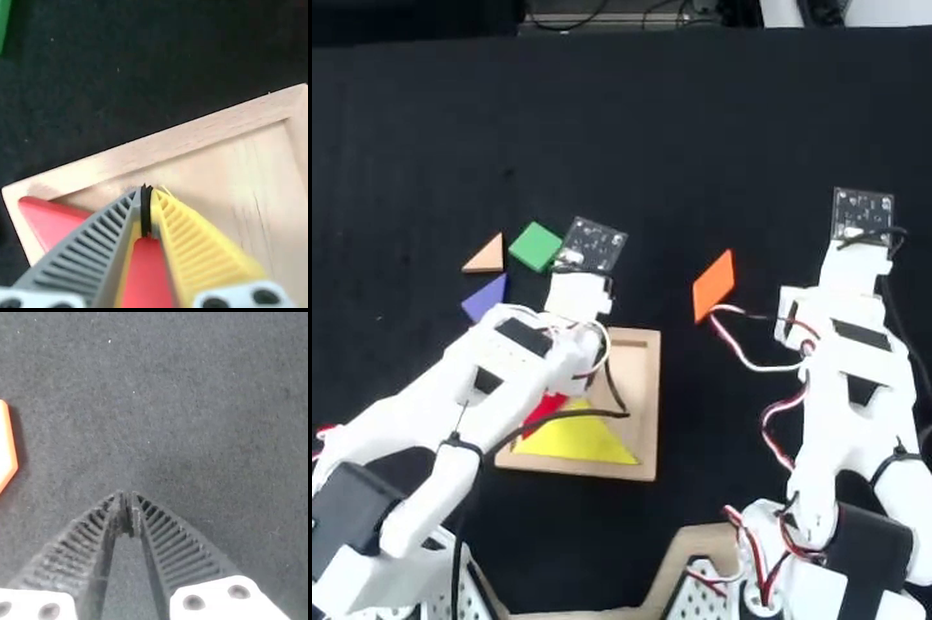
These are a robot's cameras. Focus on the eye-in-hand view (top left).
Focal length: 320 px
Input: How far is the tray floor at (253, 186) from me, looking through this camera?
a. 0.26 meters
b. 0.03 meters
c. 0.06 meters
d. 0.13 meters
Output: d.
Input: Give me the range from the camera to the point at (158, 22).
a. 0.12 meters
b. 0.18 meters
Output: a.
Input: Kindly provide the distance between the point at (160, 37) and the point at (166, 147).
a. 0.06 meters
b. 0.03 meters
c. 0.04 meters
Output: c.
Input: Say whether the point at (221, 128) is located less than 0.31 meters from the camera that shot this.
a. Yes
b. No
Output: a.
